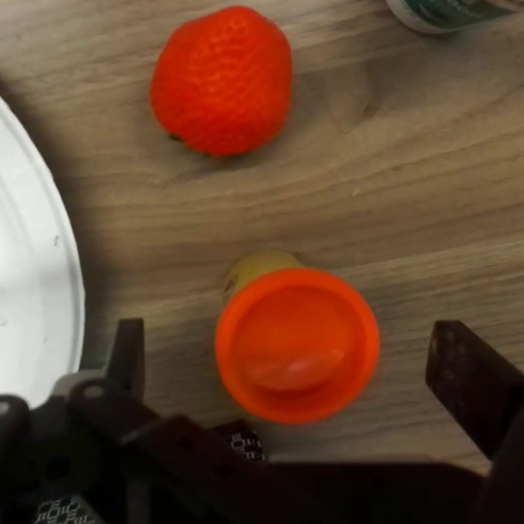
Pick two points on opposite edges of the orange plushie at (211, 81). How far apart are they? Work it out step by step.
Physical span ≈ 4.3 cm
Opposite edges: (151, 81), (292, 81)
Span in pixels = 292 − 151 = 141 px
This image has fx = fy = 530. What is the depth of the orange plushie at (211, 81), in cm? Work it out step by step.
Depth = focal length × physical span ÷ span in pixels = 530 × 4.3 ÷ 141 = 16.2 cm
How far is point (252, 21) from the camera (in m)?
0.150
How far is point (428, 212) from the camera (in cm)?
21.0
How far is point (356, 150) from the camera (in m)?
0.202
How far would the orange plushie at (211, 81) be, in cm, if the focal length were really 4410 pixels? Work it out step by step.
Depth = focal length × physical span ÷ span in pixels = 4410 × 4.3 ÷ 141 = 134.5 cm
